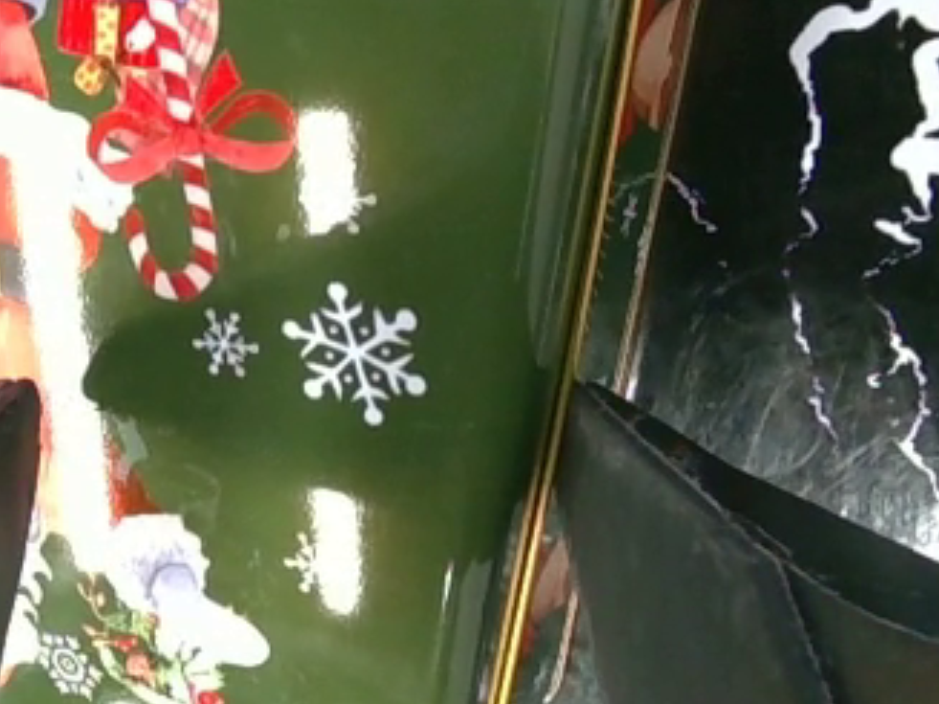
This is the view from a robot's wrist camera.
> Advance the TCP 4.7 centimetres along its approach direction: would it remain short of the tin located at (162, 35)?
nope
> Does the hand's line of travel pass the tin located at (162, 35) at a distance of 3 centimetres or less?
nope
